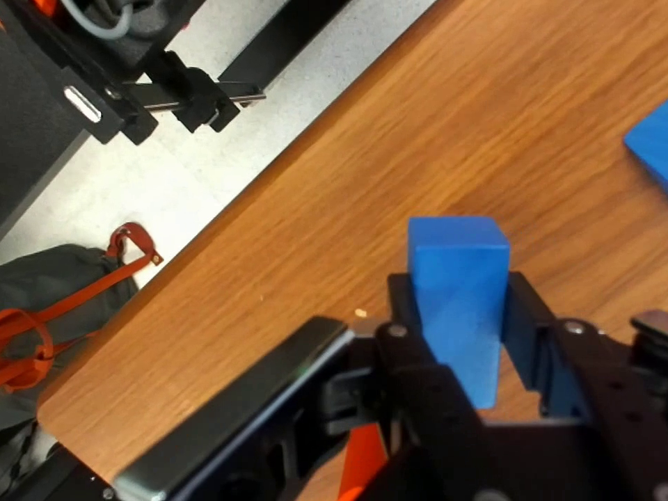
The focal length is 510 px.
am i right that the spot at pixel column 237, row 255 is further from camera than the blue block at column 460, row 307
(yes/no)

Yes.

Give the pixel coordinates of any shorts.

No shorts in this image.

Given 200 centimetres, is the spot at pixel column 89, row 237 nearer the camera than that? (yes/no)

Yes.

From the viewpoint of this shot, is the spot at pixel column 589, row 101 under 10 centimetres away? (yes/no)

No.

